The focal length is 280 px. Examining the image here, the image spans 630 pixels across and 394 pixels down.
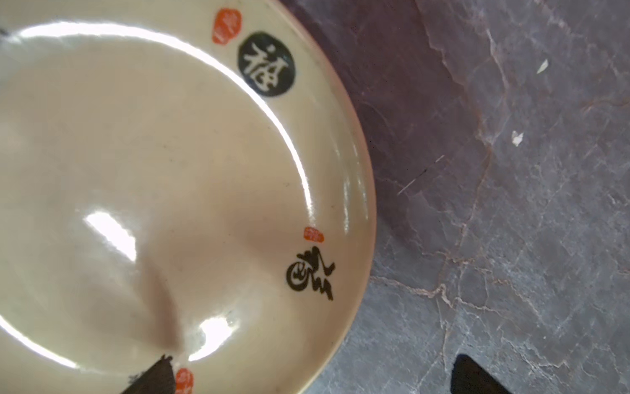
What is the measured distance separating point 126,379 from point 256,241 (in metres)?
0.063

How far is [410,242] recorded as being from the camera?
0.124 metres

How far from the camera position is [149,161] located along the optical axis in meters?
0.088

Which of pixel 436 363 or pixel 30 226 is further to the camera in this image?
pixel 436 363

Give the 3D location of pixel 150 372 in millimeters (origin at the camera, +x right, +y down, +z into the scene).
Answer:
(-49, 49, 82)

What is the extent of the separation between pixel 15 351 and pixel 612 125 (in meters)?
0.257

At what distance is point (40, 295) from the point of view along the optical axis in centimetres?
8.7

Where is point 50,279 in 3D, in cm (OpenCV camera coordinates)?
(-8.2, 2.4, 8.6)

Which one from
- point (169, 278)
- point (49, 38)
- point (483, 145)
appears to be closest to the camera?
point (49, 38)

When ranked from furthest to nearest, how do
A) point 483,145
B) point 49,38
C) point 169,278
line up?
point 483,145 > point 169,278 > point 49,38

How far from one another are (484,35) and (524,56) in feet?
0.072

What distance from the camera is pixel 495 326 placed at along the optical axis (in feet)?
0.477

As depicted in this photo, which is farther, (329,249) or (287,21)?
(329,249)

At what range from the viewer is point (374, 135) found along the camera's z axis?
111 millimetres

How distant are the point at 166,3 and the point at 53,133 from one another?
47 mm

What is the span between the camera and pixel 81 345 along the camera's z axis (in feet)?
0.298

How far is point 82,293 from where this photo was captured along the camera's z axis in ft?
0.291

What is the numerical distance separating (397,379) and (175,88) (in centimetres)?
15.0

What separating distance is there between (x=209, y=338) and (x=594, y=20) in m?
0.203

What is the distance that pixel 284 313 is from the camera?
0.108 m

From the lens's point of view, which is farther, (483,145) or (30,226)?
(483,145)

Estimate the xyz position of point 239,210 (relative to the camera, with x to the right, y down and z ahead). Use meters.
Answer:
(-0.026, 0.005, 0.099)

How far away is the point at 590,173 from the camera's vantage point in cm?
14.2
